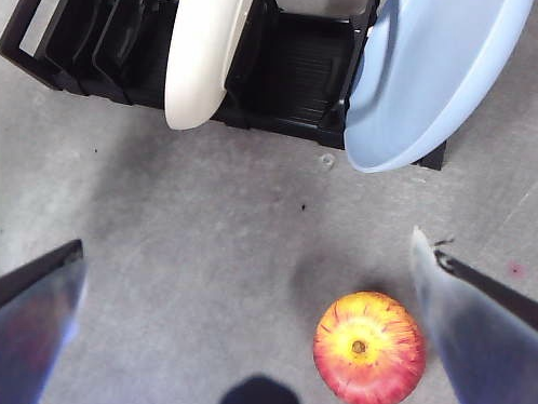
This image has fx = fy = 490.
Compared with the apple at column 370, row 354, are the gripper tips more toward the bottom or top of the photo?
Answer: Top.
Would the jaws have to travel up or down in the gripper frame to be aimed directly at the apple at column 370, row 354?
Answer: Down.
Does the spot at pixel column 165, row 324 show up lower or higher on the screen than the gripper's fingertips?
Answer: Lower.
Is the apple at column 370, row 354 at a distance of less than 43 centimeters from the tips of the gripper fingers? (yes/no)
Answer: Yes.
